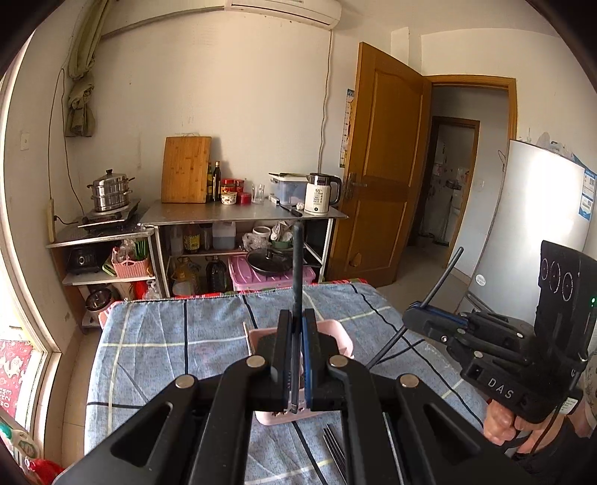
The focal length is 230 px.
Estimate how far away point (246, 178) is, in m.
1.507
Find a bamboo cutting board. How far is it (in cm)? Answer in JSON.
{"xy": [185, 154], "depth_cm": 124.1}
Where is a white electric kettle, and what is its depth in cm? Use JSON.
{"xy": [318, 202], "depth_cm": 129.7}
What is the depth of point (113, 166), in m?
1.086
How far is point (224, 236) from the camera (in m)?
1.484
